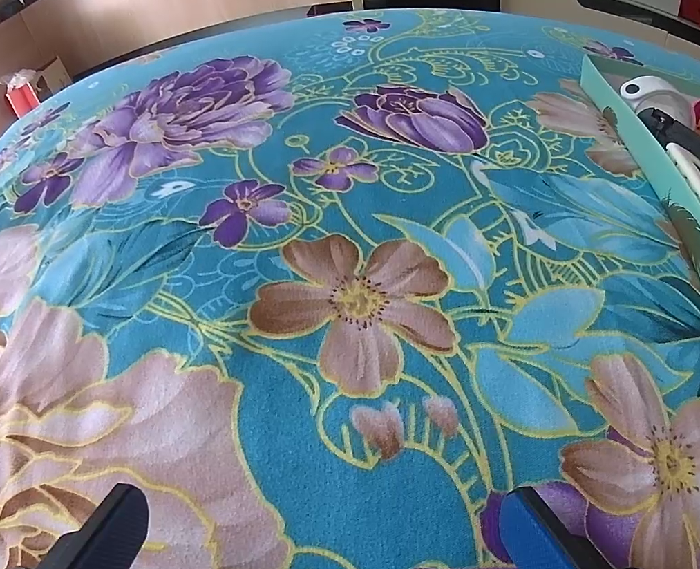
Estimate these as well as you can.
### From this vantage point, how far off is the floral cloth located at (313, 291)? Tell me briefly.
Around 16.3 cm.

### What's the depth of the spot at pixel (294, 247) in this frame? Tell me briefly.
Around 17.9 cm.

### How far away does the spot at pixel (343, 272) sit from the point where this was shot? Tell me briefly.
Depth: 16.8 cm.

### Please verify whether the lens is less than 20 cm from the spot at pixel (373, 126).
No.

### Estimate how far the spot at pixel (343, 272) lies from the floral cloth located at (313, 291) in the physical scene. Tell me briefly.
Close to 1.4 cm.

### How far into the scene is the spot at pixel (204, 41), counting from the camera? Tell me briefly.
Its depth is about 41.8 cm.

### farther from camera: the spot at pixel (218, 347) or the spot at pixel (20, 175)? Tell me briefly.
That would be the spot at pixel (20, 175).

